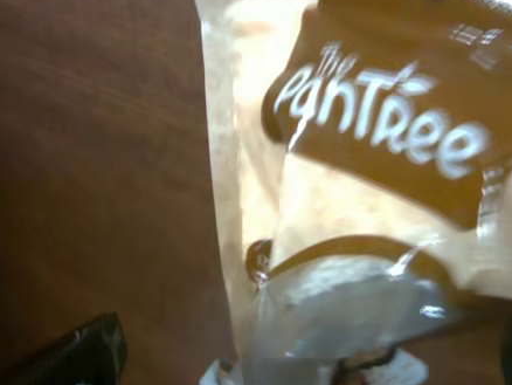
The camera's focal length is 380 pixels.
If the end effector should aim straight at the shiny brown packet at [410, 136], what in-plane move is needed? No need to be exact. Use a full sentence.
Lining up the fingers on the shiny brown packet at [410, 136] means moving them 1 inch right and 2 inches up.

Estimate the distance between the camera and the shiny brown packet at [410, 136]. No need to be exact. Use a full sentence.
Looking through the camera, the shiny brown packet at [410, 136] is about 3 inches away.

